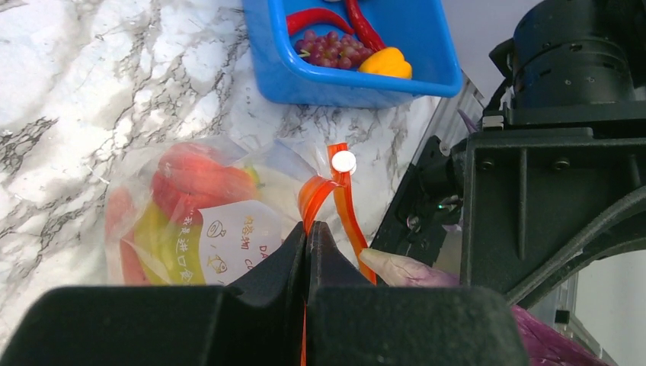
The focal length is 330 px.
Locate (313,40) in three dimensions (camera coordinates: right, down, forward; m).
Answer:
(-0.018, -0.209, 0.470)

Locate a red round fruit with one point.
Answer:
[199, 181]

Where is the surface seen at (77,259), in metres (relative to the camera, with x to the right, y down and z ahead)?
(-0.226, 0.066, 0.296)

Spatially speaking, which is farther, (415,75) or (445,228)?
(445,228)

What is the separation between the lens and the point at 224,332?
0.037 metres

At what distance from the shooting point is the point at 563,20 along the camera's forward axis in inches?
7.49

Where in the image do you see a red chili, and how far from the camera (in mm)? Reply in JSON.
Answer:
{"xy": [320, 17], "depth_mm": 502}

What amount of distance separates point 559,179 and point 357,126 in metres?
0.394

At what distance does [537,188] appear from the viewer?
0.148 metres

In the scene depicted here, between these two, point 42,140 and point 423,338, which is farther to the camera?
point 42,140

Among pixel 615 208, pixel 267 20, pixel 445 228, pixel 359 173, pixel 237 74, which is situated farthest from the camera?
pixel 445 228

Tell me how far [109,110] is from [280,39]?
191 millimetres

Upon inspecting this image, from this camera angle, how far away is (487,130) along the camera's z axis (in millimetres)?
158

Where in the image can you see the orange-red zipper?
(347, 210)

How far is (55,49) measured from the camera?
1.059ft

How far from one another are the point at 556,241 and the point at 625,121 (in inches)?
2.35

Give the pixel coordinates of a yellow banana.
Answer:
(153, 237)

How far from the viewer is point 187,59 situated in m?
0.396

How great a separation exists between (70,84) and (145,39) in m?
0.096

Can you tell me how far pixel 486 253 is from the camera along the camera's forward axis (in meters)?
0.145

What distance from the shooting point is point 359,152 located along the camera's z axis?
51.6 centimetres
